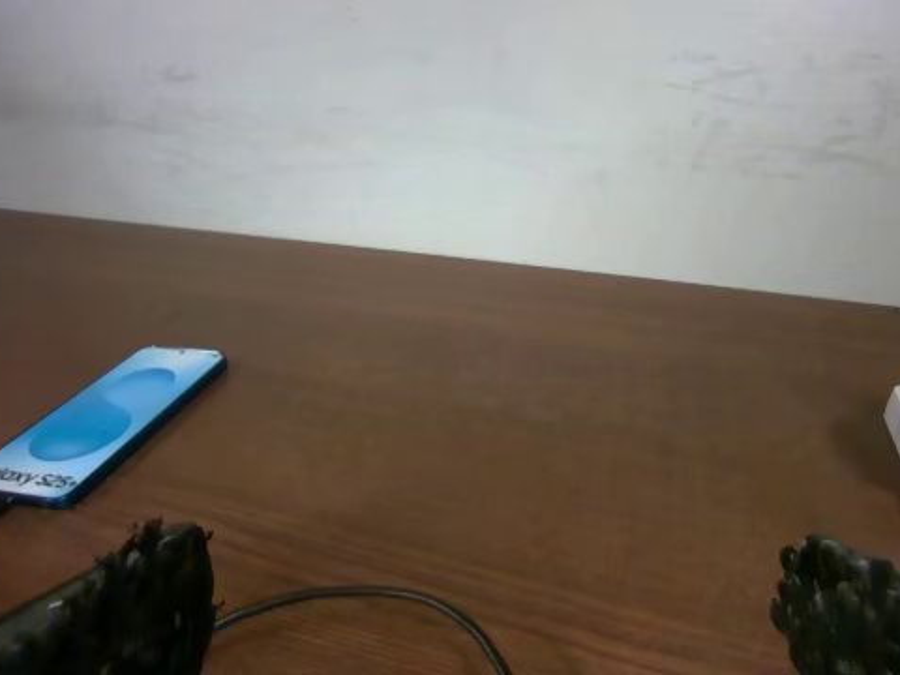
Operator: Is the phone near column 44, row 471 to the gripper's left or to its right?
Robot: Left
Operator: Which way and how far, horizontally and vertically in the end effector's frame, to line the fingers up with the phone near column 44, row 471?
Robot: Left by 26.6 cm / down by 14.3 cm
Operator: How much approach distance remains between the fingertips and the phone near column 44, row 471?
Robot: 20.8 cm
